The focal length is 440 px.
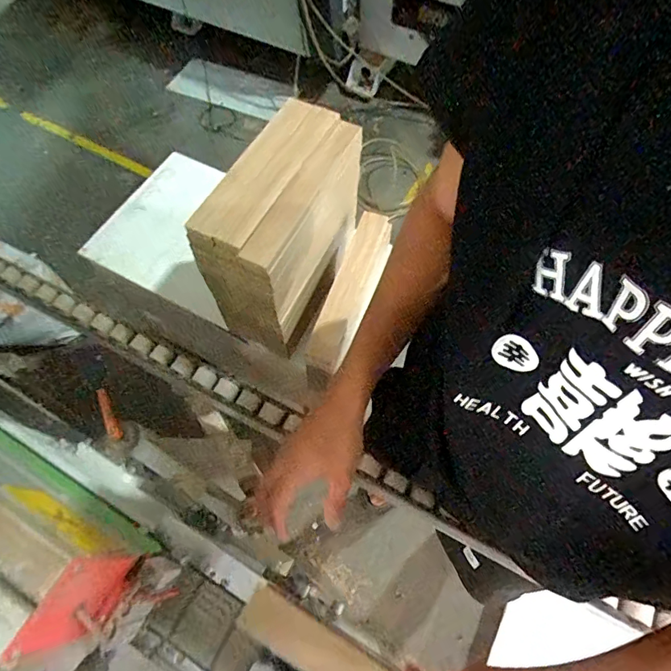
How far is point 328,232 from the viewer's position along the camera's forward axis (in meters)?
0.757

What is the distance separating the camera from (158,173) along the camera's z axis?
3.509 ft

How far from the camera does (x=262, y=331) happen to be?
2.676ft

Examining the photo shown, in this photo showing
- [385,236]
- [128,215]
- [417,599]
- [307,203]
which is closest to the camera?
[307,203]

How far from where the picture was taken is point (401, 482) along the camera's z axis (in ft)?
2.064

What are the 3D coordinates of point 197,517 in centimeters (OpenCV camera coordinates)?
(-25.2, 33.2, 80.6)

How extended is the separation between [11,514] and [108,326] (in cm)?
40.7

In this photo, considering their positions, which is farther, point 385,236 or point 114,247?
point 114,247

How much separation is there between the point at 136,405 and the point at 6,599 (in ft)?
1.668

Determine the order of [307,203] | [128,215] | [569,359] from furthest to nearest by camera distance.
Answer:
[128,215]
[307,203]
[569,359]

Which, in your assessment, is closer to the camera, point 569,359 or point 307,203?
point 569,359

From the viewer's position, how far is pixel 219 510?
2.683 ft

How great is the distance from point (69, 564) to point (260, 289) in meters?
0.408

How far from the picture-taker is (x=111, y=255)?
1.115 meters

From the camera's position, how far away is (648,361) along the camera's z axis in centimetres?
24.8

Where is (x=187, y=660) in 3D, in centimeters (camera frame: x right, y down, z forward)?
(-17.9, 39.2, 53.3)

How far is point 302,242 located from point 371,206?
3.978 ft

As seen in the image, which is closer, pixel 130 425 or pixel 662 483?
pixel 662 483

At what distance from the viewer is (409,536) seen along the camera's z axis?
1.405 metres

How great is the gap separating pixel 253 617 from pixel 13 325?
5.198ft

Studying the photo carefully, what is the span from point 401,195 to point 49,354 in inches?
62.07

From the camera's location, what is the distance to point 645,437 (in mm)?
284

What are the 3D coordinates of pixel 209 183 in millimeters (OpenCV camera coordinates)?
(-343, -414, 1204)
